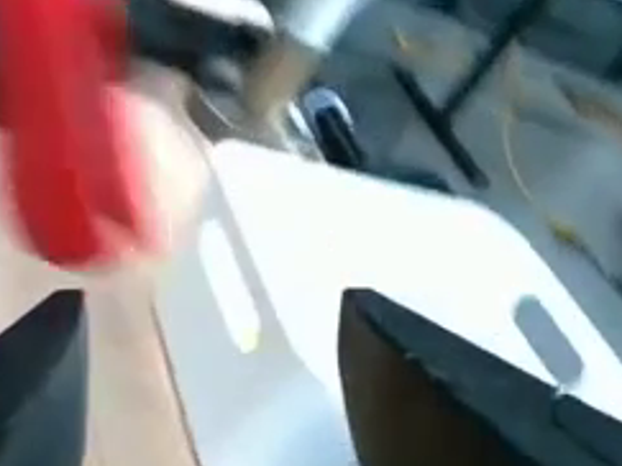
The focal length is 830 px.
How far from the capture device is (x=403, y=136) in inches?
122.28

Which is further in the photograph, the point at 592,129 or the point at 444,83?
the point at 592,129

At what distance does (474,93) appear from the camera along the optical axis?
136.10 inches

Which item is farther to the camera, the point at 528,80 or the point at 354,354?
the point at 528,80

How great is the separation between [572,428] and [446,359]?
1.6cm

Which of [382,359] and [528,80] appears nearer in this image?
[382,359]

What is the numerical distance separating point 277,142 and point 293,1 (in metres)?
0.092

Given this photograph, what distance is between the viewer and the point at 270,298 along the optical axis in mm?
304

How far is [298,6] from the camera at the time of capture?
521 mm

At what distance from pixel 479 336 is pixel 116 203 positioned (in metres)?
0.404

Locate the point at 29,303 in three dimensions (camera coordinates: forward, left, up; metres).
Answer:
(0.342, 0.120, -0.031)

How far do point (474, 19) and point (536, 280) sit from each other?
4.271 m

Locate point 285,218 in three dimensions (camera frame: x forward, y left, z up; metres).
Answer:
(0.401, 0.014, 0.007)

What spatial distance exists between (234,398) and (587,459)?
258mm

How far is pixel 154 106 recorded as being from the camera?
1.737 feet

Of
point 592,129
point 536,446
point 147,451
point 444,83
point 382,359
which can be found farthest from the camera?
point 592,129

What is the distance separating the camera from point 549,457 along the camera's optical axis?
69 millimetres

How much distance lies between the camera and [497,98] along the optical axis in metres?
4.091

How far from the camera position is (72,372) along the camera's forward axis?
0.086 m

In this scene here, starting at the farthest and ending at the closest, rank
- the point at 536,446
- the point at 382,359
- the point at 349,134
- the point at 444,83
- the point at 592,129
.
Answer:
the point at 592,129 → the point at 444,83 → the point at 349,134 → the point at 382,359 → the point at 536,446

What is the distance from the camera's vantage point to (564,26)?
14.779 feet

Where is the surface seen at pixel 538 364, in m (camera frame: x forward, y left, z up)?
(0.448, -0.110, -0.065)

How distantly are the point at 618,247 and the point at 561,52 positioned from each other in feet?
4.941
